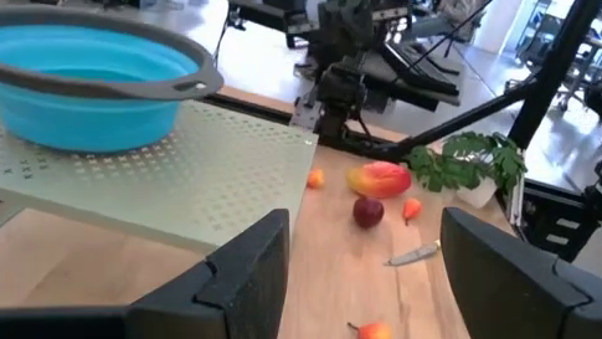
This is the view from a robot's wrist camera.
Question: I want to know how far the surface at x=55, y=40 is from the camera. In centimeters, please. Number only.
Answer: 40.4

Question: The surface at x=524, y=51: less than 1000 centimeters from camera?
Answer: Yep.

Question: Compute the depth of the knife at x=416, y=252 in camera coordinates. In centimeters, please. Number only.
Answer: 57.7

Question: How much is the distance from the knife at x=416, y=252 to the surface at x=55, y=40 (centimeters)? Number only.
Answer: 50.9

